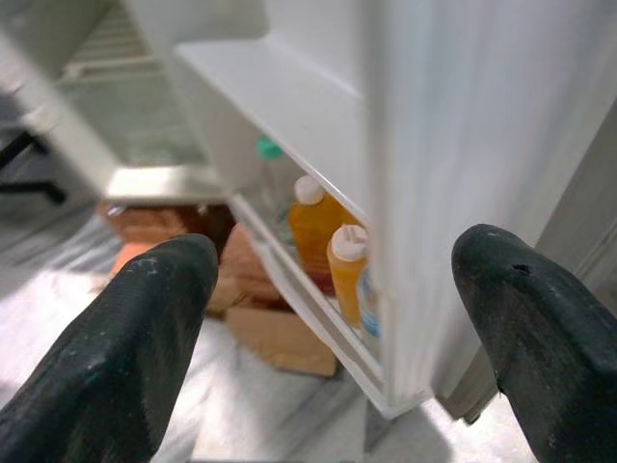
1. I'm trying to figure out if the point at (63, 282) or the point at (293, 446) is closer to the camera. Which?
the point at (293, 446)
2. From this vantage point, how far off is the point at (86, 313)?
about 2.5 inches
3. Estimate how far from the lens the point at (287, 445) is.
about 28.1 inches
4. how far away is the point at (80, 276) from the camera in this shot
about 39.5 inches
